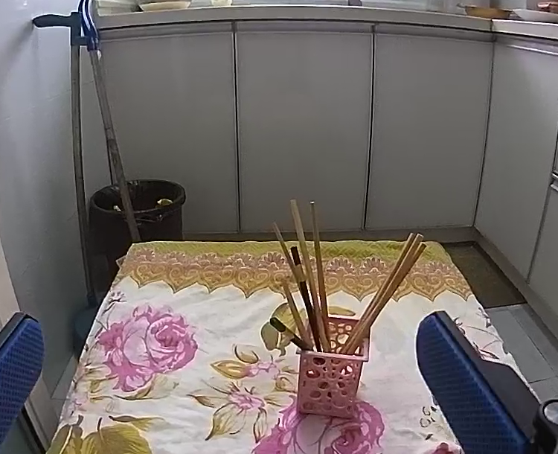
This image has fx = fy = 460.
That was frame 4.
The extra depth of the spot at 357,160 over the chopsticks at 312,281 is 85.8 cm.
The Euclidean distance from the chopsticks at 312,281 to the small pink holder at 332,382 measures 11.8 cm.
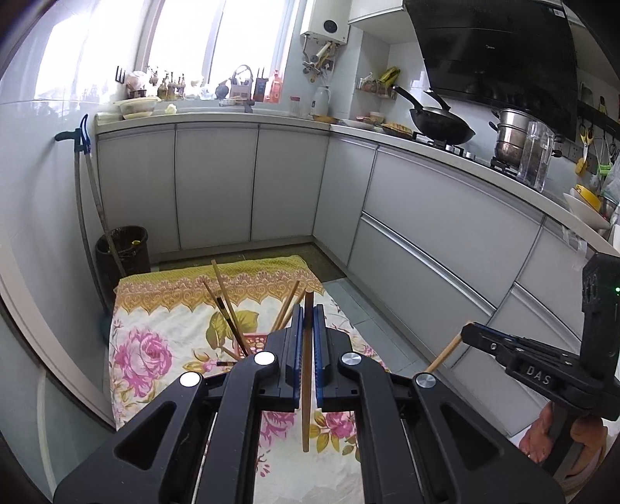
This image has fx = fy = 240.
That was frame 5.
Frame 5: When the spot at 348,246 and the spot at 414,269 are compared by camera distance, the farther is the spot at 348,246.
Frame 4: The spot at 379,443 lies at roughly 47.3 cm from the camera.
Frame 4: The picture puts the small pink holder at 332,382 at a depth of 49.1 cm.
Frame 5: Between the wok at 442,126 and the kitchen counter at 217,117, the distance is 98.8 cm.
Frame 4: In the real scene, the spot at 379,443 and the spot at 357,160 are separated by 102.4 cm, point to point.
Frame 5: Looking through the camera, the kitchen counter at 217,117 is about 89.0 cm away.
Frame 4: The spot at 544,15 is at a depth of 129.1 cm.
